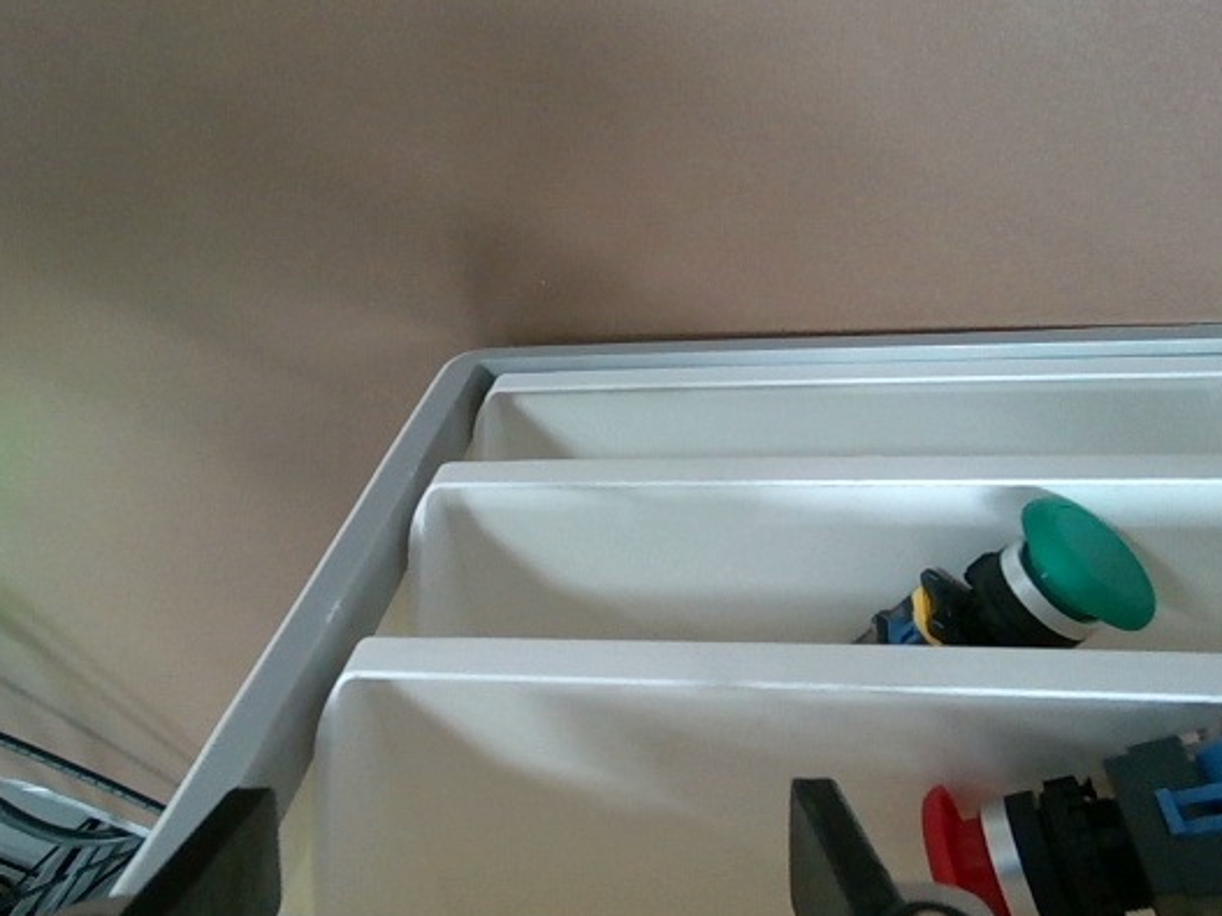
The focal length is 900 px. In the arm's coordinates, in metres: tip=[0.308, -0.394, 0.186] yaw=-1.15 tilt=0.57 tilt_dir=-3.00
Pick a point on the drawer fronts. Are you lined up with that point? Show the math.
Drawer fronts: at (822, 710)
Where the gripper would land: (620, 473)
Offset right in the image ≈ 0.053 m
Offset up in the image ≈ -0.005 m
Image right, in the arm's axes = (cos(yaw), sin(yaw)) = (cos(-1.15), sin(-1.15)) = (0.408, -0.913)
Image up, in the arm's axes = (-sin(yaw), cos(yaw)) = (0.913, 0.408)
Move = offset right × image right + offset up × image up = 0.053 × (0.408, -0.913) + (-0.005) × (0.913, 0.408) = (0.017, -0.050) m
Target = tip + move = (0.308, -0.394) + (0.017, -0.050) = (0.325, -0.444) m
Length of the move = √(0.017² + (-0.050)²) = 0.053 m
Lined up (within 0.02 m)? 0.053 ≥ 0.02, so no
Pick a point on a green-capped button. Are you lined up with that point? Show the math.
Green-capped button: at (1060, 569)
Where the gripper would land: (620, 473)
Offset right in the image ≈ 0.110 m
Offset up in the image ≈ -0.001 m
Image right, in the arm's axes = (cos(yaw), sin(yaw)) = (cos(-1.15), sin(-1.15)) = (0.408, -0.913)
Image up, in the arm's axes = (-sin(yaw), cos(yaw)) = (0.913, 0.408)
Move = offset right × image right + offset up × image up = 0.110 × (0.408, -0.913) + (-0.001) × (0.913, 0.408) = (0.044, -0.101) m
Target = tip + move = (0.308, -0.394) + (0.044, -0.101) = (0.352, -0.495) m
Length of the move = √(0.044² + (-0.101)²) = 0.110 m
Lined up (within 0.02 m)? 0.110 ≥ 0.02, so no
